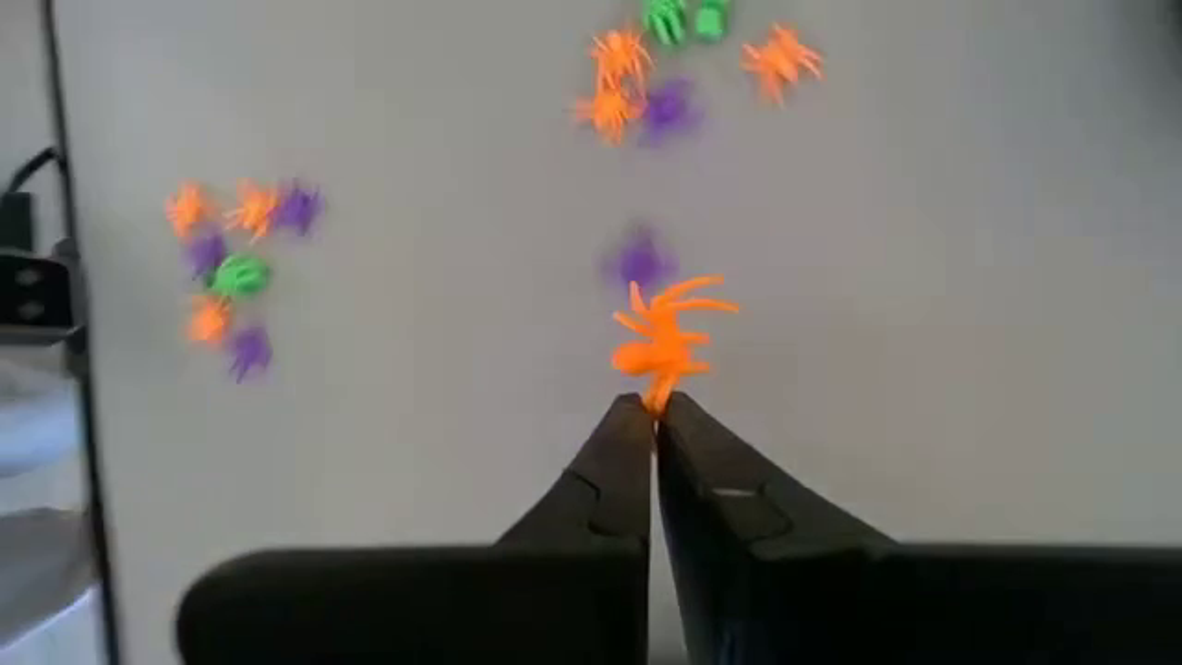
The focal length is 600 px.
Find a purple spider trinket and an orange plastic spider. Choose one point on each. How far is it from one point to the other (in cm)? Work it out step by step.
Purple spider trinket: at (671, 119), depth ≈ 27.0 cm
Orange plastic spider: at (772, 61), depth ≈ 26.1 cm
Offset across the image ≈ 4.8 cm
Depth offset = 27.0 - 26.1 = 0.9 cm
Straight-line distance = √(offset across the image² + depth offset²) = √(4.8² + 0.9²) = 4.9 cm
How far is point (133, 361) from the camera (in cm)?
33.5
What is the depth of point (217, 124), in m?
0.333
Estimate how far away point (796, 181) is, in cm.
25.6
